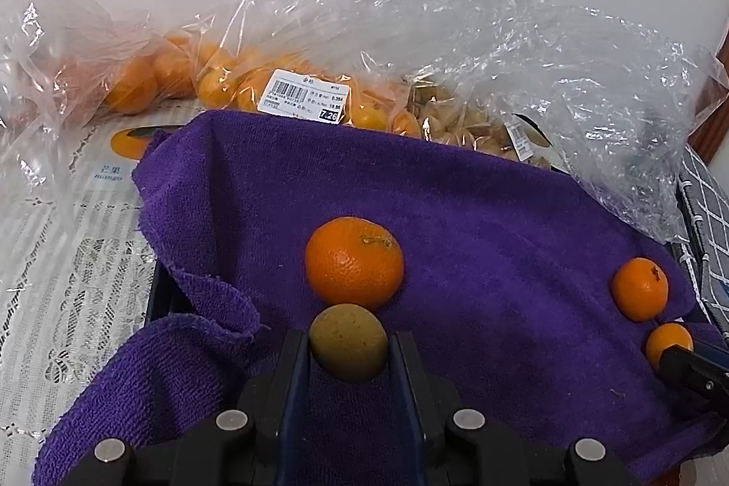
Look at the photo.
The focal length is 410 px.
I'm trying to figure out if the smaller orange seen at (x=637, y=286) or the white barcode label seen at (x=294, y=96) is closer to the camera. Which?
(1) the smaller orange
(2) the white barcode label
1
Quick one: is the small greenish-brown fruit seen at (x=348, y=340) under 5.7 centimetres wide?
(1) Yes
(2) No
1
Tell me the distance from the camera to the small greenish-brown fruit seen at (x=348, y=340).
(1) 8.0 centimetres
(2) 11.3 centimetres
2
